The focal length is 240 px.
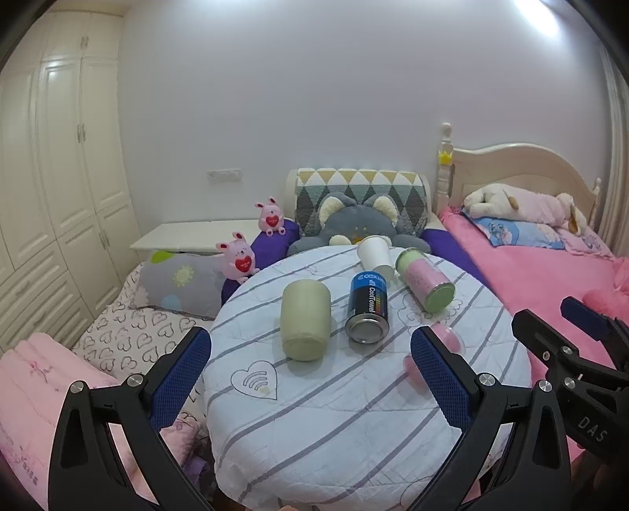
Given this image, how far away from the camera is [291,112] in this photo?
1125 millimetres

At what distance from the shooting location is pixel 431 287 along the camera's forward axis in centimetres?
36.3

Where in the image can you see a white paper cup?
(375,256)

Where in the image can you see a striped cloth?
[354, 412]

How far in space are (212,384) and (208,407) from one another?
0.04 metres

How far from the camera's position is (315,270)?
20.60 inches

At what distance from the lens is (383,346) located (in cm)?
33.4

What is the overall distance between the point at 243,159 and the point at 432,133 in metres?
1.08

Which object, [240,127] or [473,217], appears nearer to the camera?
[473,217]

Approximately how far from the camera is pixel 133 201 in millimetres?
1554

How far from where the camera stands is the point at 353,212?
1034 mm

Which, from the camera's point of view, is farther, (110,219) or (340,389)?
(110,219)

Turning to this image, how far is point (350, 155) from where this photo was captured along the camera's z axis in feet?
3.97

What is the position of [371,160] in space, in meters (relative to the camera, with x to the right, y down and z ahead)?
(0.336, -0.529, 1.204)

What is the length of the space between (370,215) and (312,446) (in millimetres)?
945

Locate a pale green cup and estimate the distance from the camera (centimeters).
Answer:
[304,320], 31.0 centimeters

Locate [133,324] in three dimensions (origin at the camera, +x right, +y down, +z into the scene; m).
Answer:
(-0.858, 0.324, 0.925)

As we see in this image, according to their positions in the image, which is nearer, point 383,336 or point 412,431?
point 412,431

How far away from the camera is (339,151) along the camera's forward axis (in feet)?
3.96

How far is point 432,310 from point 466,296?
4.29 inches
